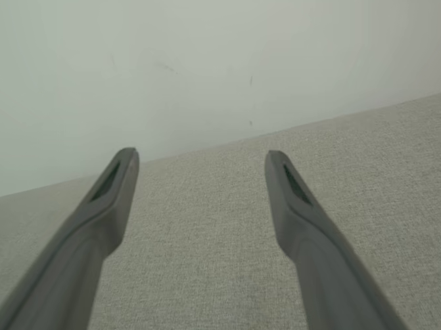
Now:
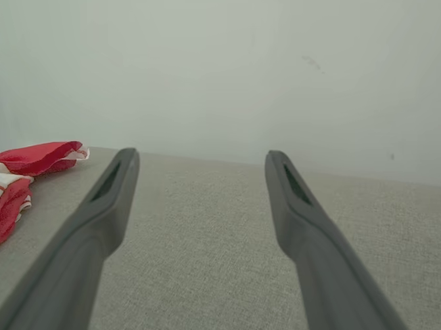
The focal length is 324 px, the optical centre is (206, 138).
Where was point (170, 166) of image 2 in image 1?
[63, 190]
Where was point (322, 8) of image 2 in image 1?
[157, 25]
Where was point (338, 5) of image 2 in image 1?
[169, 20]
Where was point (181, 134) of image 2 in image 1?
[80, 162]
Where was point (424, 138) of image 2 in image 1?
[265, 105]
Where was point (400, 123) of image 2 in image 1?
[245, 99]
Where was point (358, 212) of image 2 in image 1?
[198, 172]
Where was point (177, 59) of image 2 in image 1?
[52, 96]
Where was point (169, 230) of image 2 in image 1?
hidden
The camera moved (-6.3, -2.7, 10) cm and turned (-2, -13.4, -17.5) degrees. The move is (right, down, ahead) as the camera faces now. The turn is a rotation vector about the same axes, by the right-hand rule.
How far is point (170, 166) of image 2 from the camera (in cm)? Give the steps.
Same point in image 1: (63, 190)
Lens distortion: small
Corrected for the turn = (63, 190) rotated by (2, 13.4, 17.5) degrees = (139, 144)
Parallax in x = 139 − 170 = -31 px
Pixels from centre = 139 − 206 = -67 px
Depth = (focal length × move right − pixels from centre × move ahead) / parallax = (324 × (-6.3) − (-67) × 10) / (-31) = (-2041.2 − (-670)) / (-31) = -1371.2 / (-31) = 44.2 cm
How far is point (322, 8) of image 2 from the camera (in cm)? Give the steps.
Same point in image 1: (157, 25)
Lens distortion: small
Corrected for the turn = (157, 25) rotated by (2, 13.4, 17.5) degrees = (271, 14)
Parallax in x = 271 − 322 = -51 px
Pixels from centre = 271 − 206 = 65 px
Depth = (focal length × move right − pixels from centre × move ahead) / parallax = (324 × (-6.3) − 65 × 10) / (-51) = (-2041.2 − 650) / (-51) = -2691.2 / (-51) = 52.8 cm
